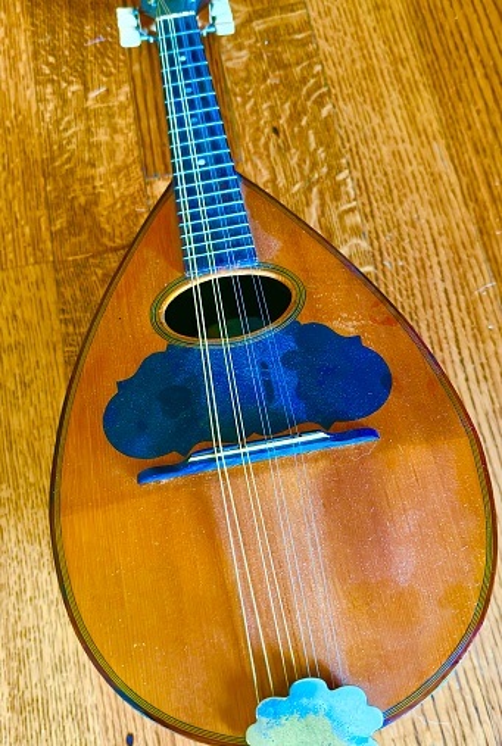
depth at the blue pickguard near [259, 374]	56.0 cm
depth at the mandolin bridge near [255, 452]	54.3 cm
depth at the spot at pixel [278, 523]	53.1 cm
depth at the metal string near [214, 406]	55.5 cm
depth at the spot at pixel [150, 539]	53.1 cm
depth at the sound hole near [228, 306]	61.4 cm
